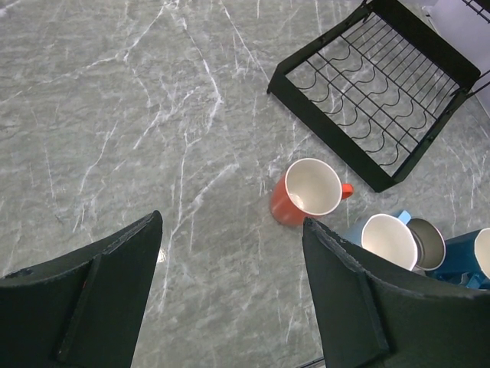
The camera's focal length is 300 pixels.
Relative to my fingers, the orange mug seen at (x=310, y=191) is on my right.
The horizontal offset in the image from the tool tip to the handle seen at (x=347, y=189) is 0.153 metres right.
The remaining forward travel before the fingers are even with the orange mug seen at (x=310, y=191) is 0.213 metres.
